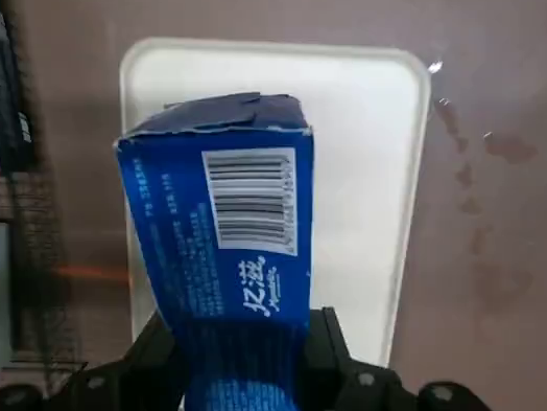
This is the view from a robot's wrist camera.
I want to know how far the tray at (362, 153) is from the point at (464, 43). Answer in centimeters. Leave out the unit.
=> 12.3
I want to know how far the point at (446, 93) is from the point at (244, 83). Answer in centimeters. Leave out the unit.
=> 17.6
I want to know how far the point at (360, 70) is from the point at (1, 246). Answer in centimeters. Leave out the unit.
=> 37.5
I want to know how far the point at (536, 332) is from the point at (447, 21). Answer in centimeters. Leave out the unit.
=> 31.6
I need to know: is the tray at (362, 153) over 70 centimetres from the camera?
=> Nope.
